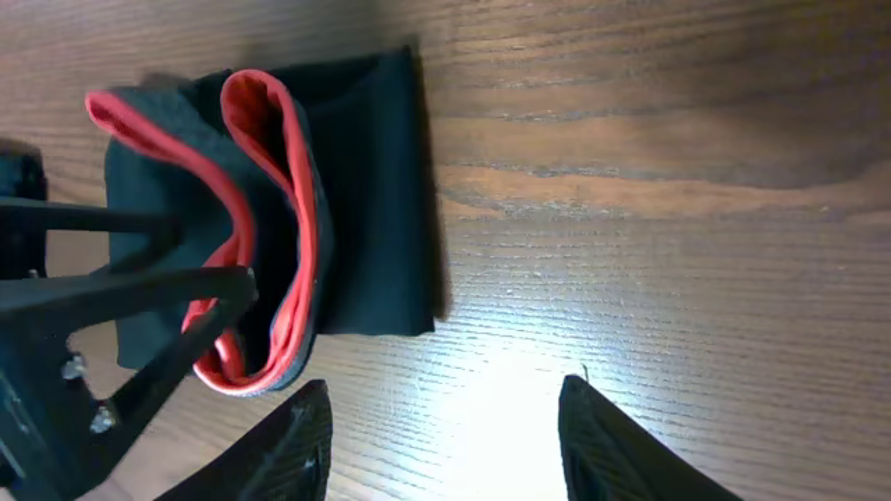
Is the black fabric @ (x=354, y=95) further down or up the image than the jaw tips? up
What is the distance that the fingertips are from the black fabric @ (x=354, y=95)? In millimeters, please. 205 millimeters
